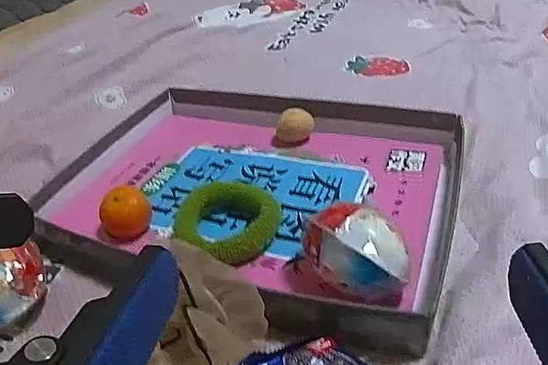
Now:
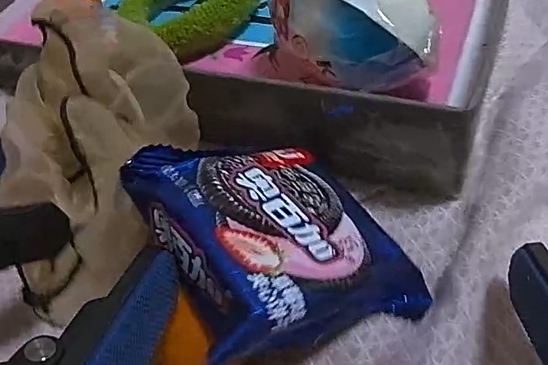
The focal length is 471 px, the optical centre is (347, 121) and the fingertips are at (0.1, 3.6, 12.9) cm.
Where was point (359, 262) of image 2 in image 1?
out of view
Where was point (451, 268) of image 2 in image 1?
out of view
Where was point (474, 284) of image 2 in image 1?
out of view
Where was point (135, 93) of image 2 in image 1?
[221, 303]
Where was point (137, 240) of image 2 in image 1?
out of view
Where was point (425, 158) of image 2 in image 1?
[404, 337]
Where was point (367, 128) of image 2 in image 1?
[366, 321]
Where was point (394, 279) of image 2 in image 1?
out of view
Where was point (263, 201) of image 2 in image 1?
out of view
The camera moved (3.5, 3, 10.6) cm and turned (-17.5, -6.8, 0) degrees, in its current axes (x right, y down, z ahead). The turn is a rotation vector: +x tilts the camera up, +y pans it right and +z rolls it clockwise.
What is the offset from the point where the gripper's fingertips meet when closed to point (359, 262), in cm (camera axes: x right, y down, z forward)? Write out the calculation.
Same point in image 1: out of view, so can't triangulate
Depth ≈ 11.5 cm
Right of the camera ≈ 0.3 cm
Down from the camera ≈ 3.6 cm
Offset = (right, down, depth) - fingertips = (0.3, 3.6, 11.5) - (0.1, 3.6, 12.9) = (0.2, 0.0, -1.4) cm
Is that point where the fingertips would close? yes
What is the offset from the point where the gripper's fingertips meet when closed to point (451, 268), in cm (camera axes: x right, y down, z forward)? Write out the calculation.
Same point in image 1: out of view, so can't triangulate
Depth ≈ 12.9 cm
Right of the camera ≈ 3.0 cm
Down from the camera ≈ 4.3 cm
Offset = (right, down, depth) - fingertips = (3.0, 4.3, 12.9) - (0.1, 3.6, 12.9) = (2.9, 0.7, 0.0) cm
Is that point where the fingertips would close? maybe
